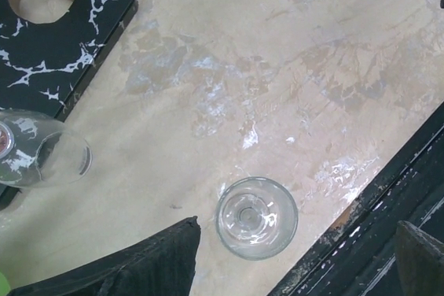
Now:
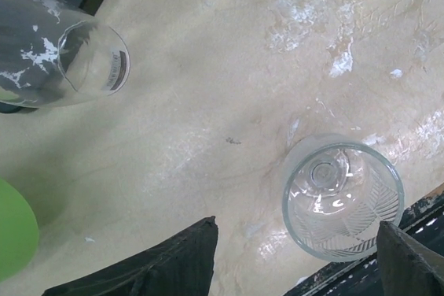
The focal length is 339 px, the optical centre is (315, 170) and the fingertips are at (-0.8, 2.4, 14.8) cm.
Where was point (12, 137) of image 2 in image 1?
out of view
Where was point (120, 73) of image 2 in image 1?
[87, 161]
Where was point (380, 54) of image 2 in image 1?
[276, 129]
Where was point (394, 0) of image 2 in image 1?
[279, 93]
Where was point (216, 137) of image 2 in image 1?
[161, 206]
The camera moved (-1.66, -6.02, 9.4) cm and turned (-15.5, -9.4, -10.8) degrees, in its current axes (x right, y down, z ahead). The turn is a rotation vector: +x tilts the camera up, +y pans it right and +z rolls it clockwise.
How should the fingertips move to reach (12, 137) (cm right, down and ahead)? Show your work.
Match in image 1: out of view, so can't triangulate
Depth ≈ 26.1 cm
Right of the camera ≈ -23.7 cm
Down from the camera ≈ -2.6 cm
Offset = (right, down, depth) − fingertips = (-23.7, -2.6, 26.1) − (-0.8, 2.4, 14.8) = (-22.9, -5.0, 11.3) cm
Between the fingers? no
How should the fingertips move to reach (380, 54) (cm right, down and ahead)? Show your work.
Match in image 1: (276, 129)
Lens distortion: small
Without the rotation = (276, 129) rotated by (15.5, 9.4, 10.8) degrees = (349, 29)
Parallax in x = 349 − 380 = -31 px
Pixels from centre = 349 − 315 = 34 px
Depth = (focal length × move right − pixels from centre × move ahead) ÷ parallax = (339 × (-1.66) − 34 × 9.4) ÷ (-31) = (-562.74 − 319.6) ÷ (-31) = -882.34 ÷ (-31) = 28.5 cm
Right of the camera = (x − centre x) × depth ÷ focal length = (380 − 315) × 28.5 ÷ 339 = 5.5 cm
Down from the camera = (y − centre y) × depth ÷ focal length = (54 − 170) × 28.5 ÷ 339 = -9.8 cm
Offset = (right, down, depth) − fingertips = (5.5, -9.8, 28.5) − (-0.8, 2.4, 14.8) = (6.3, -12.2, 13.7) cm
Between the fingers? no
